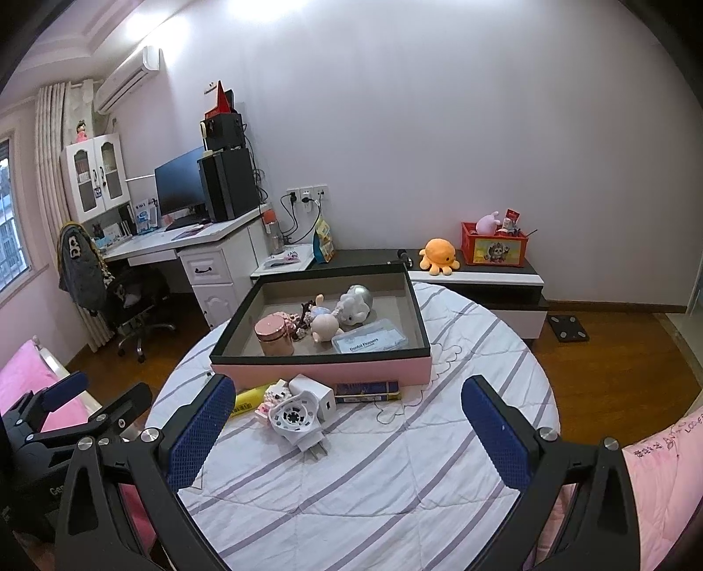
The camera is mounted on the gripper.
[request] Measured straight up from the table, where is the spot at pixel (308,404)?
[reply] 3.2 cm
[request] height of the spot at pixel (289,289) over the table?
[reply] 2.6 cm
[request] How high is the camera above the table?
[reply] 26.2 cm
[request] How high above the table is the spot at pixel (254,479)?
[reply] 0.0 cm
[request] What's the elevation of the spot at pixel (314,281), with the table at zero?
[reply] 3.8 cm
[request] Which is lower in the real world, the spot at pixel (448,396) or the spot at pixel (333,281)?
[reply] the spot at pixel (448,396)
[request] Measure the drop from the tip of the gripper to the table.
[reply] 16.4 cm
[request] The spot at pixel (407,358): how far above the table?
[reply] 4.5 cm
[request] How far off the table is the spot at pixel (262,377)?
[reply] 2.5 cm
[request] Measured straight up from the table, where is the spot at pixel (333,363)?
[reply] 4.5 cm
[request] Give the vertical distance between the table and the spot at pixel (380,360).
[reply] 4.4 cm
